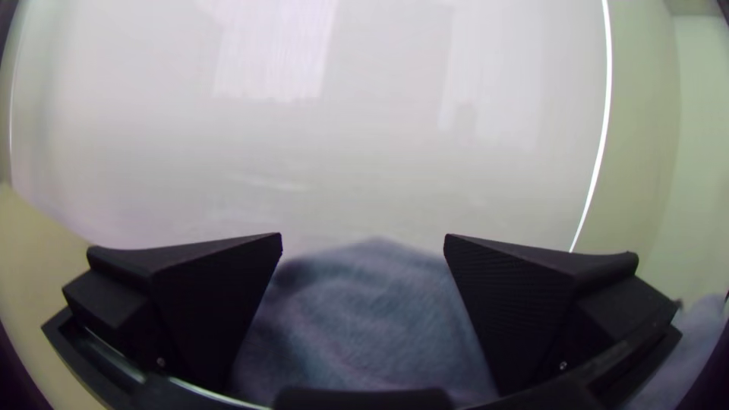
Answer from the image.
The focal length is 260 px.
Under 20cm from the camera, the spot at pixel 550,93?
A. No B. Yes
A.
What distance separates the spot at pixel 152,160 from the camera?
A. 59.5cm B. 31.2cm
B.
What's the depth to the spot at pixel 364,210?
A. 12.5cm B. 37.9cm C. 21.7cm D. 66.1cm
B.
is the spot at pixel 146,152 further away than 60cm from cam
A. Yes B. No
B.
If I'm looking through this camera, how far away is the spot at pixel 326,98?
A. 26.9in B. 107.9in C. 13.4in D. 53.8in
C.
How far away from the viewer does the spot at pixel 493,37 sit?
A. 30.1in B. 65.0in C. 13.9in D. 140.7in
C.
